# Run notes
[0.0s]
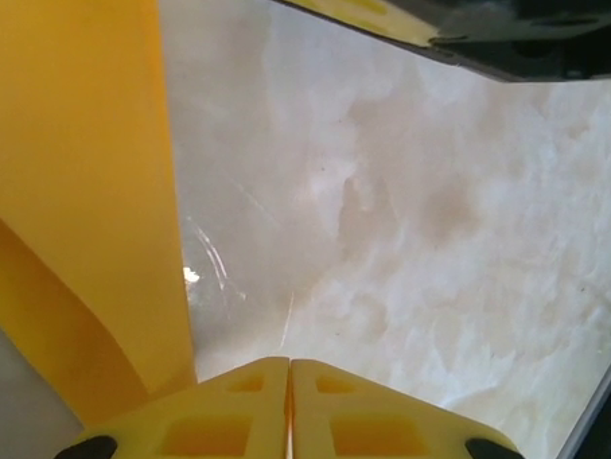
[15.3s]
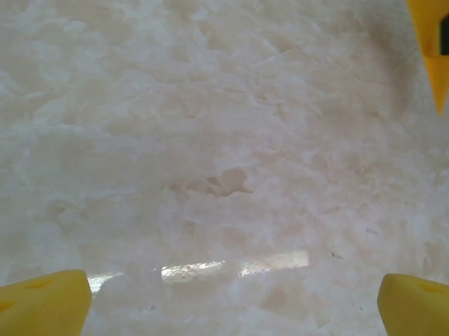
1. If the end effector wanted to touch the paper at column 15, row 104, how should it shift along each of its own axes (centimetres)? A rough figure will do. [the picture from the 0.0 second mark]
The gripper-frame move from the fingertips to the paper at column 15, row 104 is 4cm to the left, 5cm up and 0cm forward.
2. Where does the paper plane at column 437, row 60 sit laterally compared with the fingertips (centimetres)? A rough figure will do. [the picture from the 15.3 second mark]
I need to move sideways to line up with the paper plane at column 437, row 60, and the move is 22cm to the right.
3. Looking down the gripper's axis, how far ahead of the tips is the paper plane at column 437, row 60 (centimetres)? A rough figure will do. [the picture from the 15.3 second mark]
The gripper's remaining advance to be level with the paper plane at column 437, row 60 is 27cm.
